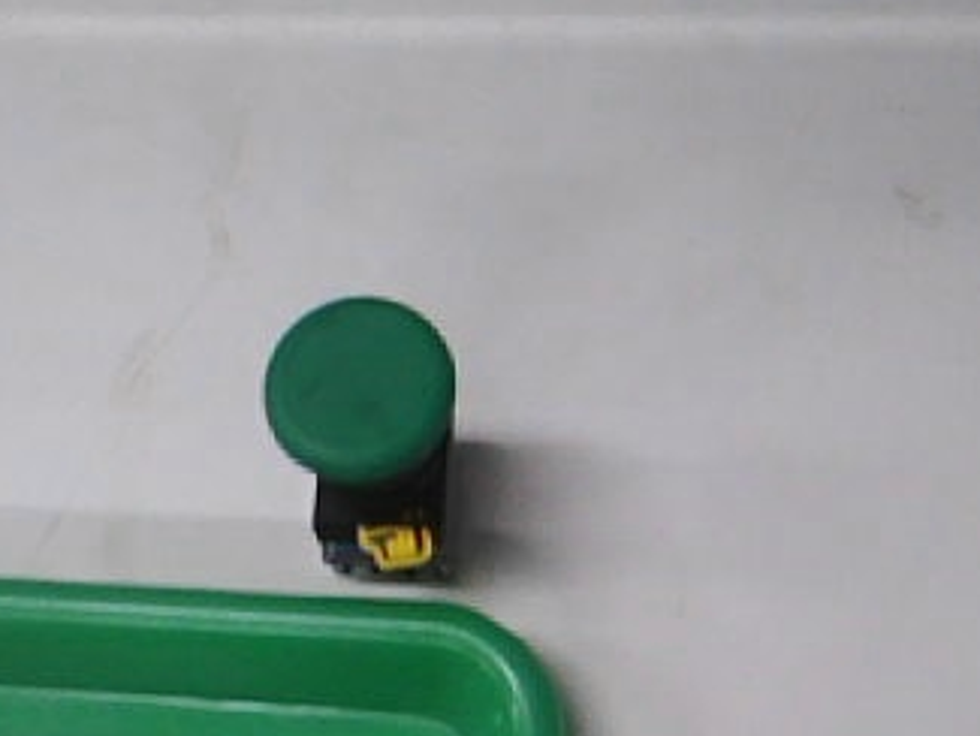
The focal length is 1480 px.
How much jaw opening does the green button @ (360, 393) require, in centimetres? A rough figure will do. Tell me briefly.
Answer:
In reality, the green button @ (360, 393) is 4 cm wide.
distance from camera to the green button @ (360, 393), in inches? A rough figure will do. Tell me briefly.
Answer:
The z-distance from the camera to the green button @ (360, 393) is 12 in.
